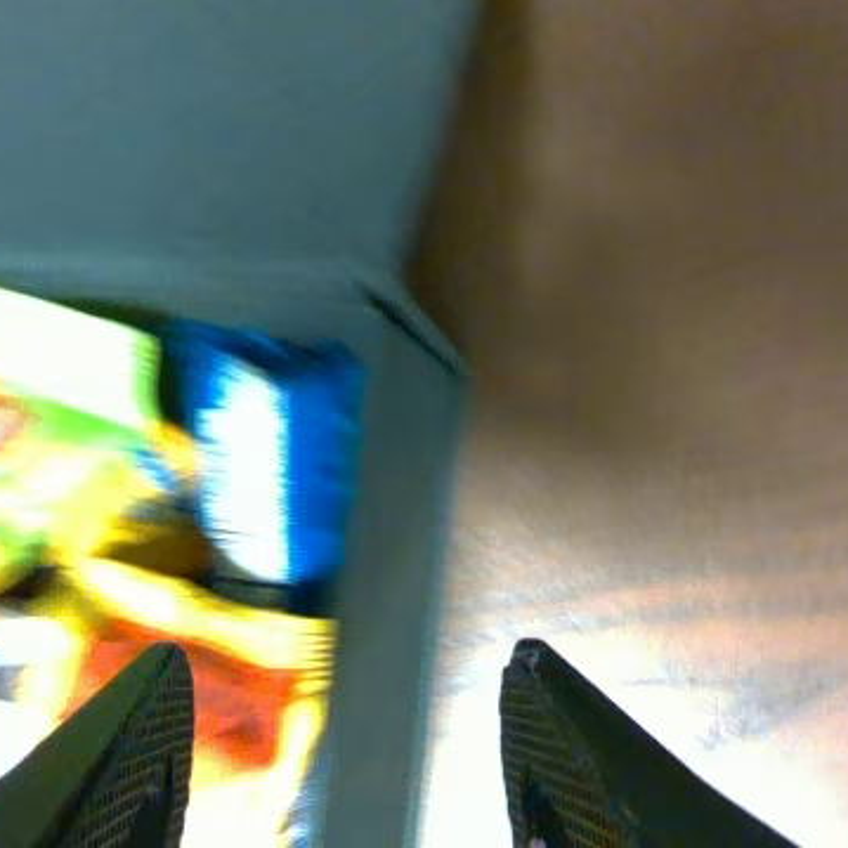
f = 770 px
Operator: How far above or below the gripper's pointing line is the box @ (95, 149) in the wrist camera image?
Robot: Estimate: 48 mm up.
